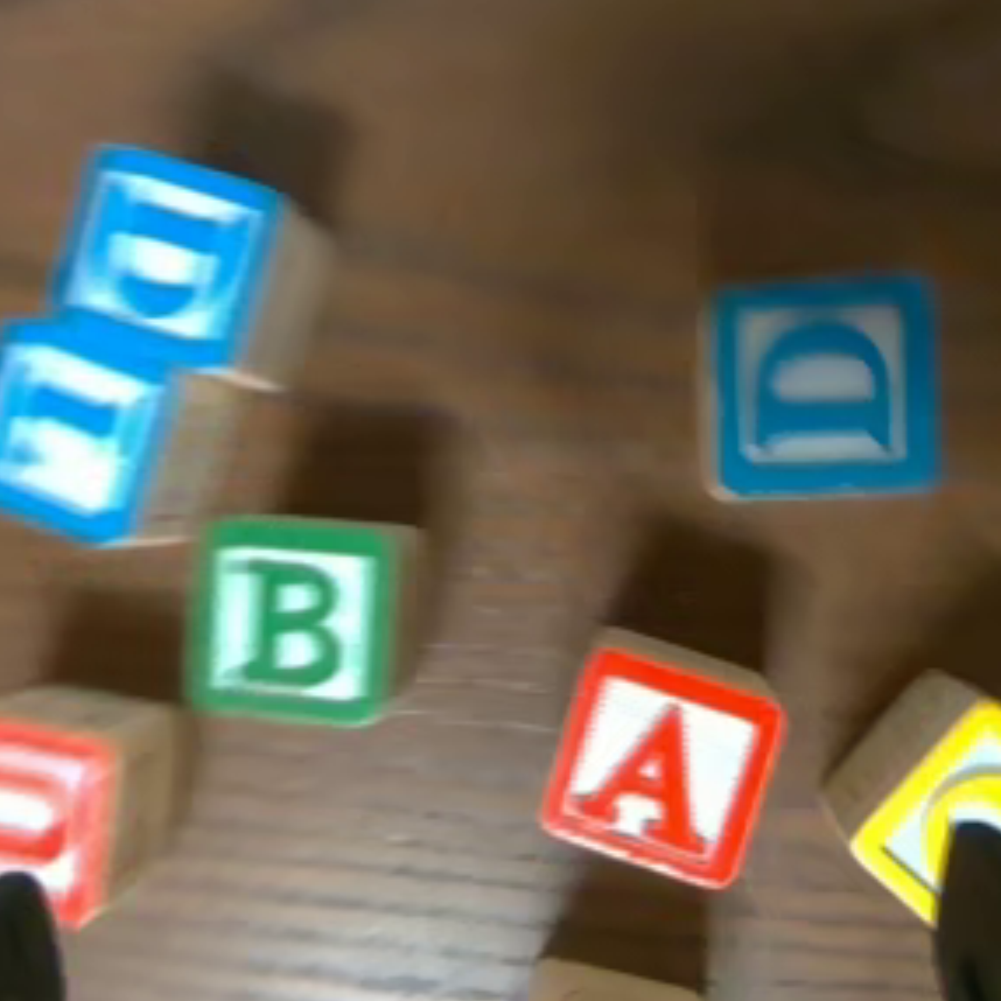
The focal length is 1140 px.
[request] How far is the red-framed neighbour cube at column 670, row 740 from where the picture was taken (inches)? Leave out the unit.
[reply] 6.5
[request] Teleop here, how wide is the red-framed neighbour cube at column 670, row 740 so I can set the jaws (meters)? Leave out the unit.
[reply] 0.030
